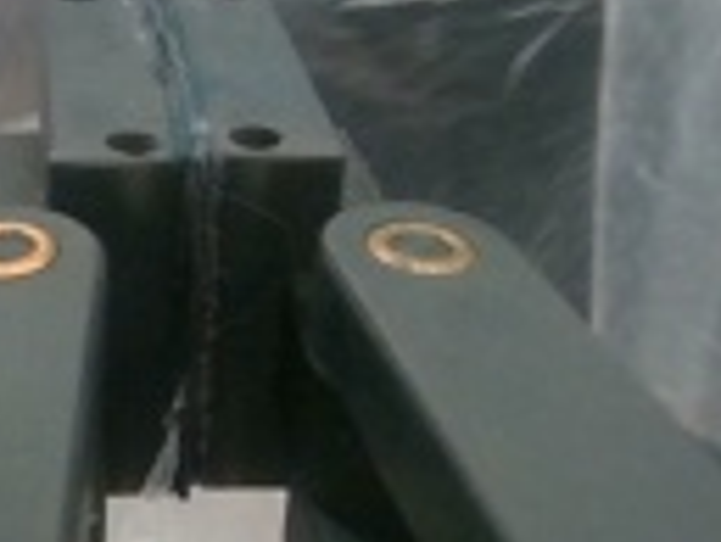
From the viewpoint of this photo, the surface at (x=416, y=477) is 70 mm away.
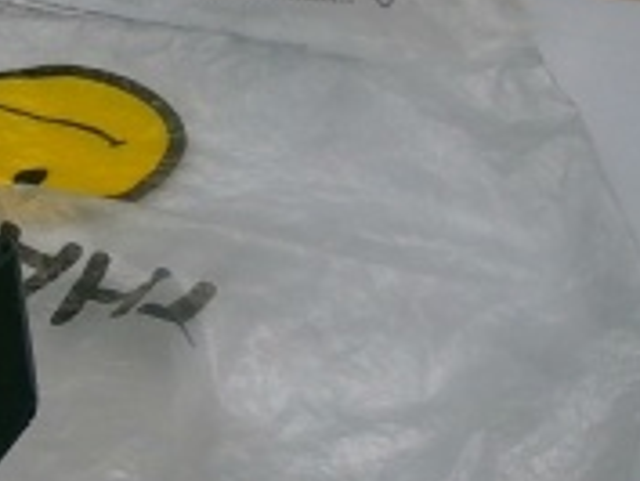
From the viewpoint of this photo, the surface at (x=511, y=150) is 260 mm away.
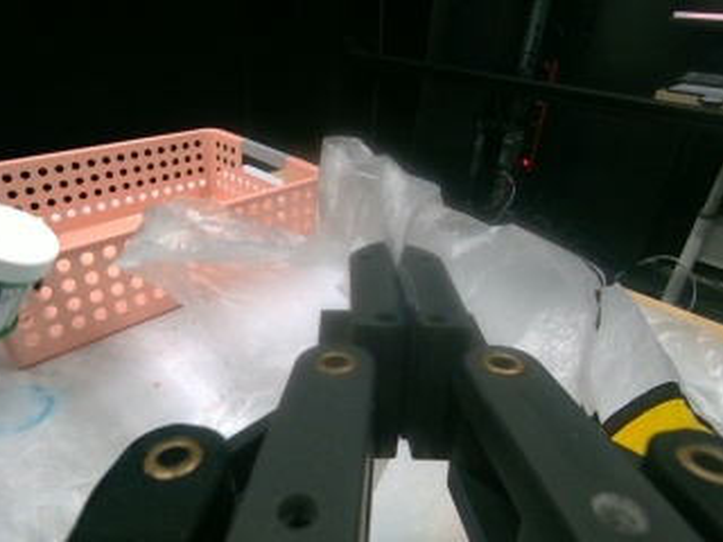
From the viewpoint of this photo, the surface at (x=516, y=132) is 1929 mm away.
